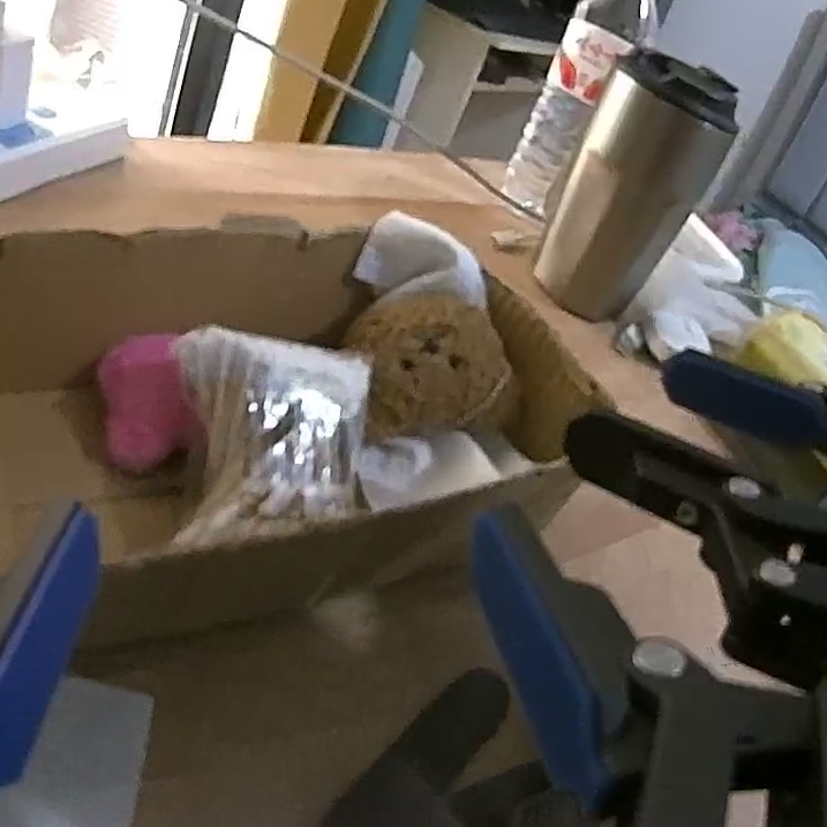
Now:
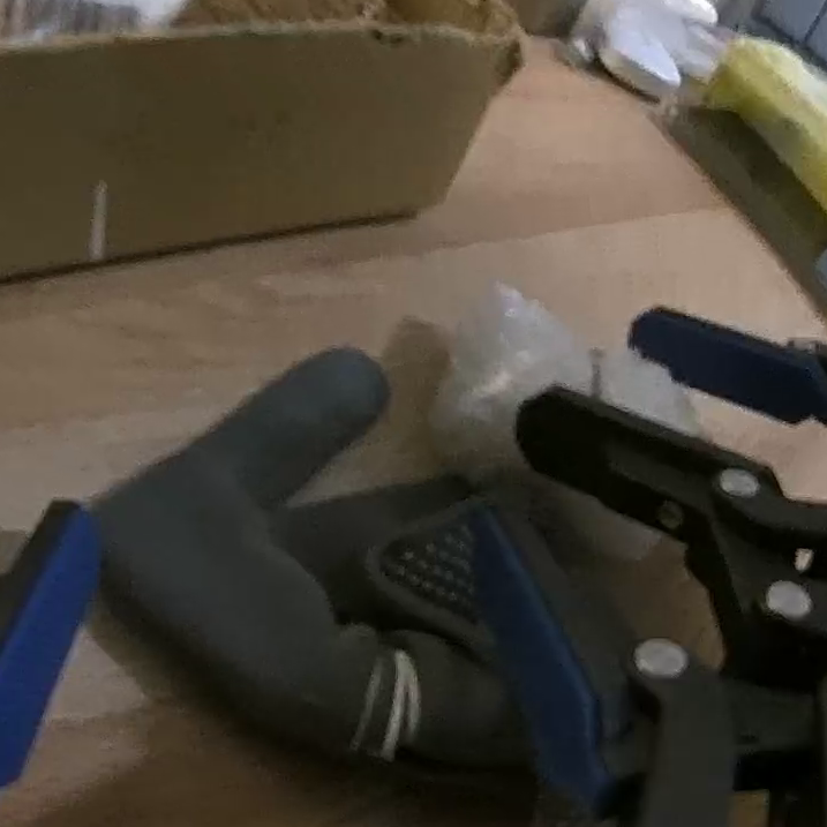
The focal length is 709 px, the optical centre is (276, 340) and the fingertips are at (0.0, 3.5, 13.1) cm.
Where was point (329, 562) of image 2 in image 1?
out of view
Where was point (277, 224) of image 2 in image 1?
[426, 565]
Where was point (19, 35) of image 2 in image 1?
[240, 423]
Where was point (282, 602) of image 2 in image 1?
out of view
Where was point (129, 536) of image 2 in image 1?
[355, 823]
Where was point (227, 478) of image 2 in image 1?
[412, 772]
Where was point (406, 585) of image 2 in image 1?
out of view
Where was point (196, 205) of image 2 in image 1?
[381, 574]
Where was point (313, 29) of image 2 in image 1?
[486, 481]
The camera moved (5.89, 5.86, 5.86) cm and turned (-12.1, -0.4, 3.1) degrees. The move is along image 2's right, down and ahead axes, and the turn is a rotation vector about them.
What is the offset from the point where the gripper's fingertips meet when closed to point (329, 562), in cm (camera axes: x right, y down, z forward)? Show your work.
Match in image 1: out of view, so can't triangulate
Depth: about 13.0 cm
Right of the camera = (x - centre x) * depth / focal length = (329 - 276) * 13.0 / 709 = 1.0 cm
Down from the camera = (y - centre y) * depth / focal length = (562 - 340) * 13.0 / 709 = 4.1 cm
From the fingertips = (right, down, depth) - fingertips = (1.0, 4.1, 13.0) - (0.0, 3.5, 13.1) = (1.0, 0.6, -0.1) cm
Would the fingertips close on that exact spot? yes
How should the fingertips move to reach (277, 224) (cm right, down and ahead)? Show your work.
Match in image 1: (426, 565)
Lens distortion: too large to triangulate
Depth: about 19.3 cm
Right of the camera = (x - centre x) * depth / focal length = (277 - 276) * 19.3 / 709 = 0.0 cm
Down from the camera = (y - centre y) * depth / focal length = (224 - 340) * 19.3 / 709 = -3.2 cm
From the fingertips = (right, down, depth) - fingertips = (0.0, -3.2, 19.3) - (0.0, 3.5, 13.1) = (0.0, -6.7, 6.2) cm
Would the fingertips close on that exact spot? no
